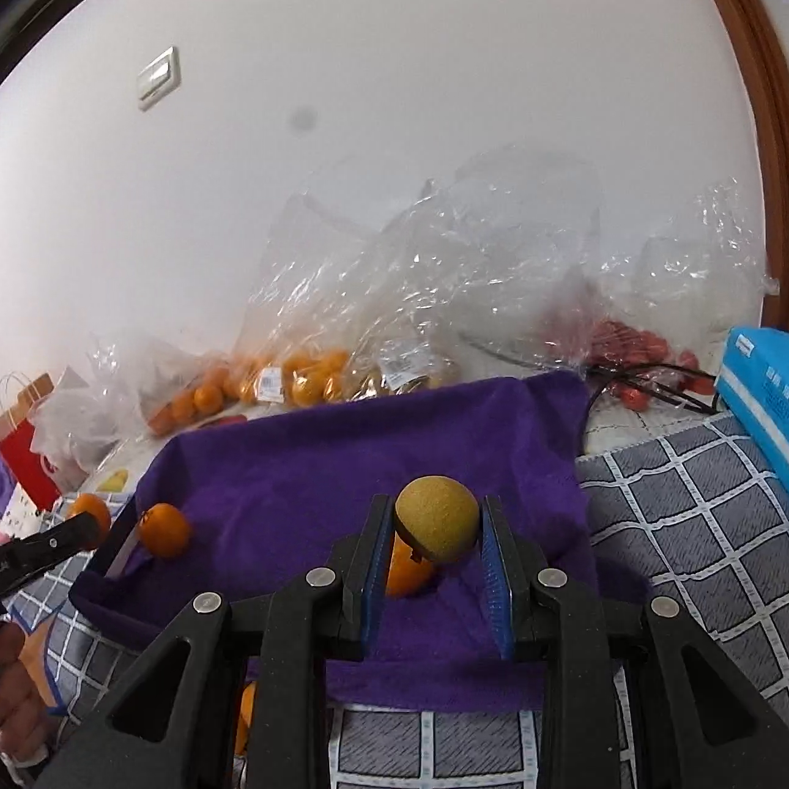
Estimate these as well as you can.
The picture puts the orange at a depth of 20.4 centimeters.
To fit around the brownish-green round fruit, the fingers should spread 2.8 centimeters.
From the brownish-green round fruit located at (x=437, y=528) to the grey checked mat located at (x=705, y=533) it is 16.1 centimeters.
